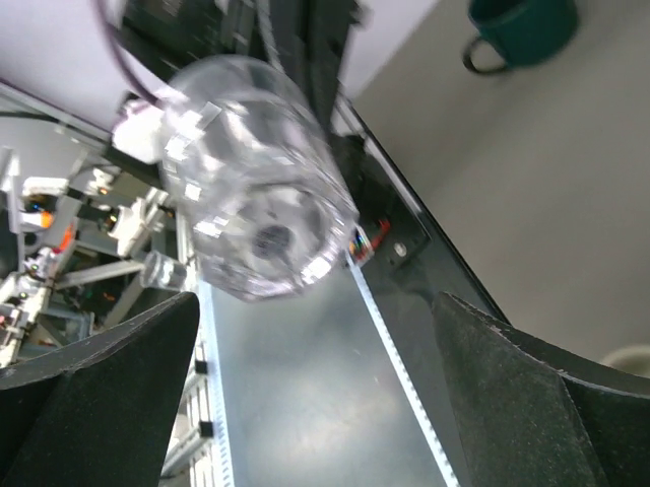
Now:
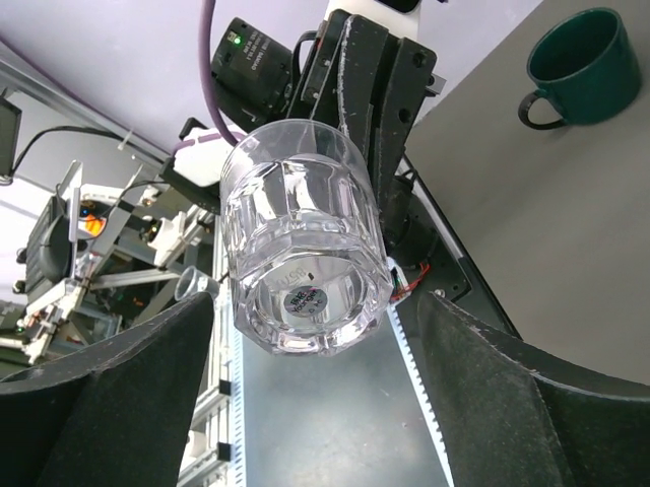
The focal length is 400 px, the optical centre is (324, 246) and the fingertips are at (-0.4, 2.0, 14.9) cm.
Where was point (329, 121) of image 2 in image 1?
[259, 57]
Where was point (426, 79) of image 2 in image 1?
[349, 5]
